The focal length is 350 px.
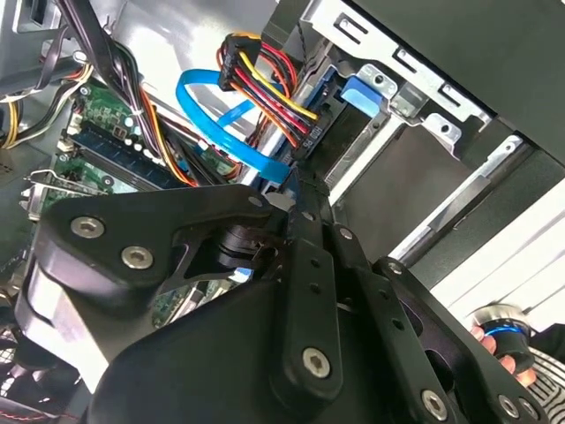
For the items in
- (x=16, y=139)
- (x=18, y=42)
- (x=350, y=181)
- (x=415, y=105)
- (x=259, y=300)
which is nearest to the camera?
(x=259, y=300)

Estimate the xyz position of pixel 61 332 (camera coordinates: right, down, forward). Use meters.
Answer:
(-0.048, 0.027, 0.075)

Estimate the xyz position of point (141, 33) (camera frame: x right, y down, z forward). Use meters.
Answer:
(-0.114, -0.144, 0.282)

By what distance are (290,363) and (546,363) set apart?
83.5cm

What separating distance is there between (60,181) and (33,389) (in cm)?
18.7

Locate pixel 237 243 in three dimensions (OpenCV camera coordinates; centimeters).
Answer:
(-1.4, 1.1, 11.2)

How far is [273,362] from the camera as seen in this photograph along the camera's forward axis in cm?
6.6

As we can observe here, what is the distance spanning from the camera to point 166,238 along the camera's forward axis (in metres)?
0.082

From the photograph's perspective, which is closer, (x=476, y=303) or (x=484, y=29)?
(x=484, y=29)

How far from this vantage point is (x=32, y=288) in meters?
0.077

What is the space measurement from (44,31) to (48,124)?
11.0 cm

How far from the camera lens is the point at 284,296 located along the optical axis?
0.266ft

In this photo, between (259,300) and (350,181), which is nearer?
(259,300)

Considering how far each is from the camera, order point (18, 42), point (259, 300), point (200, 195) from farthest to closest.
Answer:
point (18, 42)
point (200, 195)
point (259, 300)

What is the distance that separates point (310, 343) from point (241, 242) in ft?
0.162

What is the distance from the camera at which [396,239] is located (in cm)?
19.3

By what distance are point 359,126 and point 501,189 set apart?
0.209 feet

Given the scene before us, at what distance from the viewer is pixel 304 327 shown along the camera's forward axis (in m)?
0.072

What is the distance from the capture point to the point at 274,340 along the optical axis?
0.234ft

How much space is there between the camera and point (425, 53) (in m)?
0.119

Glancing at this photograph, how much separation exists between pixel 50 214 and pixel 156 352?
0.038 meters

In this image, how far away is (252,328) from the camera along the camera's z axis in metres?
0.075

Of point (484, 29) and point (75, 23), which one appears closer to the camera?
point (484, 29)
